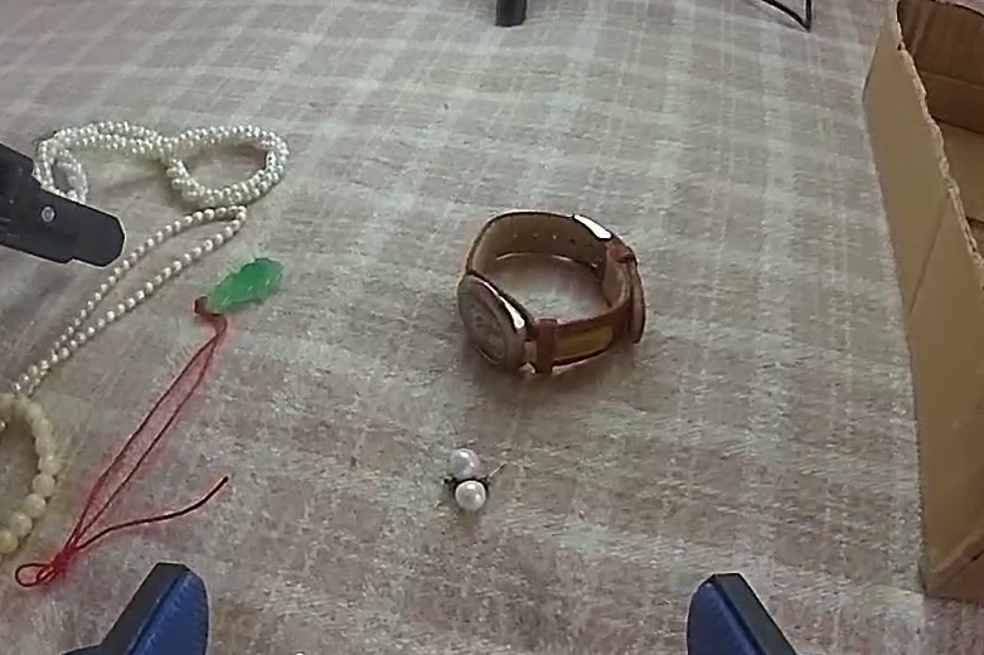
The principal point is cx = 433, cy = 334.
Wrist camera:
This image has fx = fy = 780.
Write the position of the brown watch relative to the camera as x, y, z, in inches, using the axes x right, y up, z backward.
Answer: (0.9, 0.3, -9.0)
